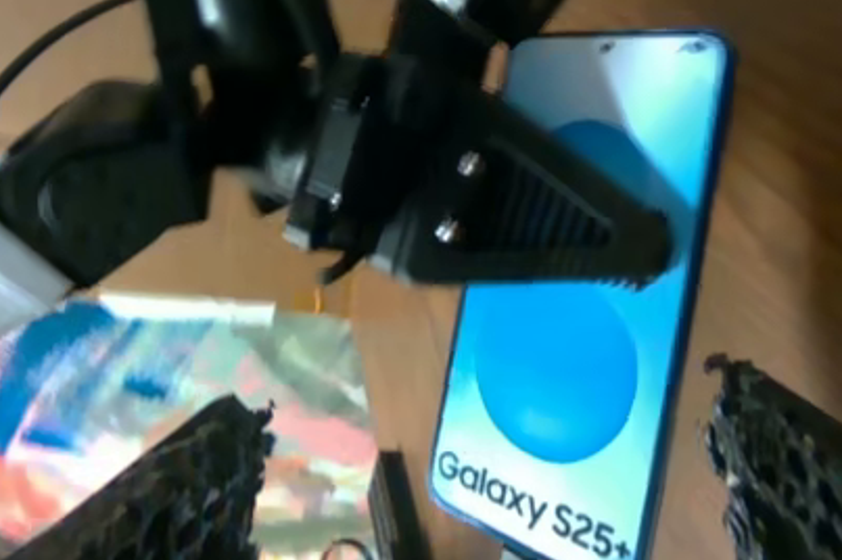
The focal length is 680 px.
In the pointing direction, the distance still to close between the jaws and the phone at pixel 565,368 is 9.2 centimetres.
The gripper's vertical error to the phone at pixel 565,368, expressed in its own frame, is 6.3 centimetres down.
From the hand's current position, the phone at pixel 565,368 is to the right.
